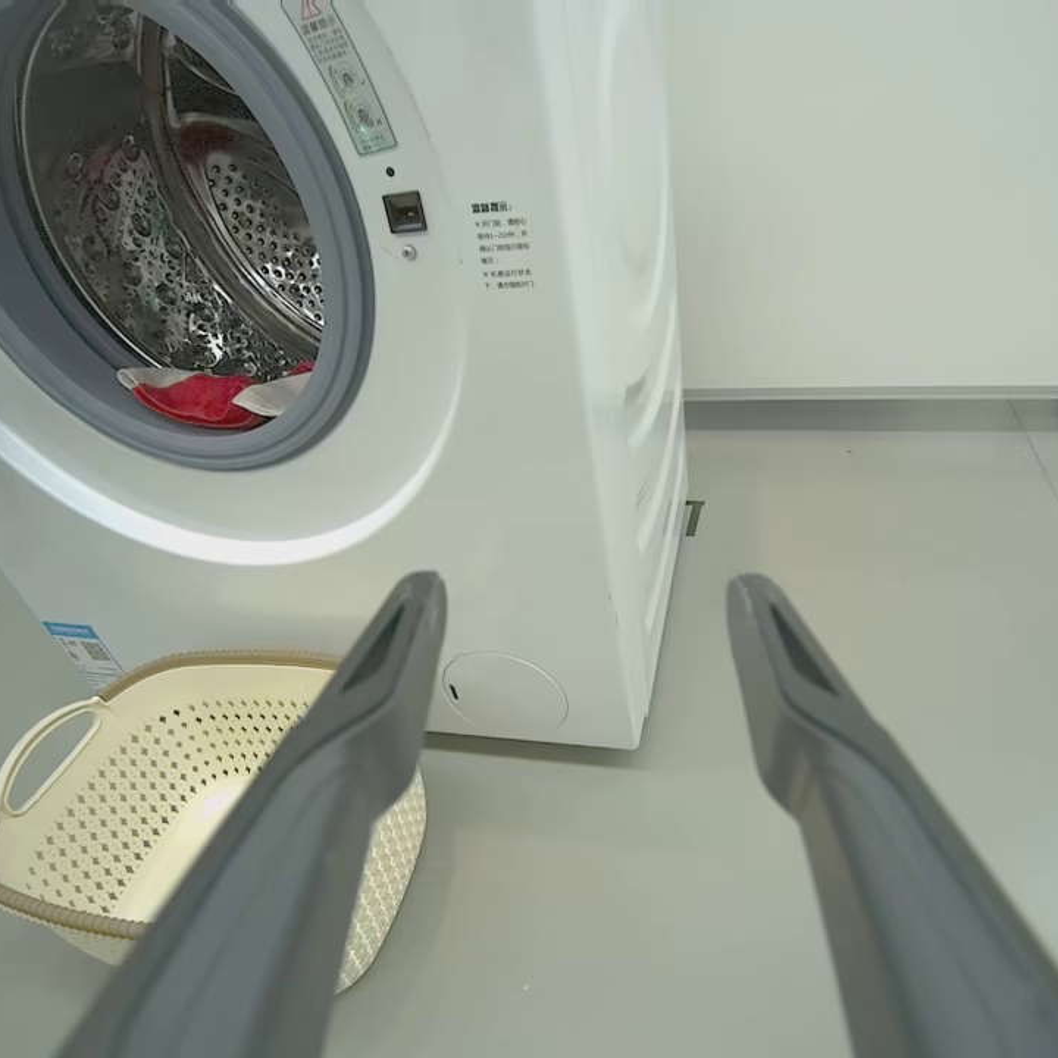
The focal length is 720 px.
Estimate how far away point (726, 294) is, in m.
1.033
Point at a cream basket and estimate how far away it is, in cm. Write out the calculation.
Pixel: (77, 857)
Edges: (22, 915), (216, 653)
Apparent size = √((216 − 22)² + (915 − 653)²) = 326 px
Physical size ≈ 25.7 cm
Distance from the camera = focal length × physical size ÷ apparent size = 720 × 25.7 ÷ 326 = 56.8 cm
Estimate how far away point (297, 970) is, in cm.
6.2
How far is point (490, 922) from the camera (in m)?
0.581
